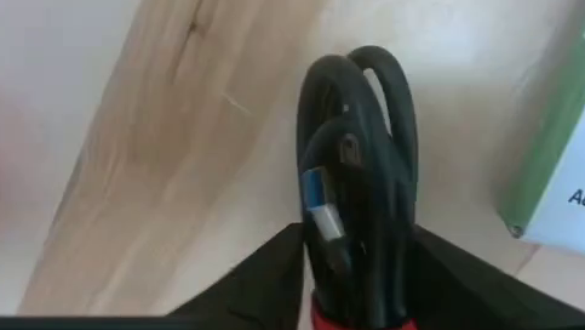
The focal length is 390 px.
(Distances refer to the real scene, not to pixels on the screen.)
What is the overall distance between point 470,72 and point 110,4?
95mm

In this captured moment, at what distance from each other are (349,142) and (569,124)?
58mm

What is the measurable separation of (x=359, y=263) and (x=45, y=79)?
0.309 ft

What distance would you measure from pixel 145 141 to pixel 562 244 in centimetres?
12.1

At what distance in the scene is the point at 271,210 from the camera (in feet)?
0.39

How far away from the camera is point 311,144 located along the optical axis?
3.74 inches

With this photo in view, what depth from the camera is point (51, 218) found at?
0.12 m

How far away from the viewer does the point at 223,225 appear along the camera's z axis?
12.1cm

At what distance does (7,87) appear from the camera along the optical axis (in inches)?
4.27

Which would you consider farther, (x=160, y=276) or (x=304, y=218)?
(x=160, y=276)

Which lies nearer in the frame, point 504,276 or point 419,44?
point 504,276

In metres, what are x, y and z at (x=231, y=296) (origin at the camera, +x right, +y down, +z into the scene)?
(-0.010, 0.022, 0.065)

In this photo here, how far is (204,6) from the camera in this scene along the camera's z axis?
101 millimetres

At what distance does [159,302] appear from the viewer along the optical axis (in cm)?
13.1

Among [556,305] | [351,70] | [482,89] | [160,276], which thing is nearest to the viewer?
[556,305]

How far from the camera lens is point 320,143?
0.09 meters

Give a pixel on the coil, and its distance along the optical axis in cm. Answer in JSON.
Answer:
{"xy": [345, 257], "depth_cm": 9.0}

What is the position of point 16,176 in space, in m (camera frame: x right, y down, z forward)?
(-0.079, 0.003, 0.117)
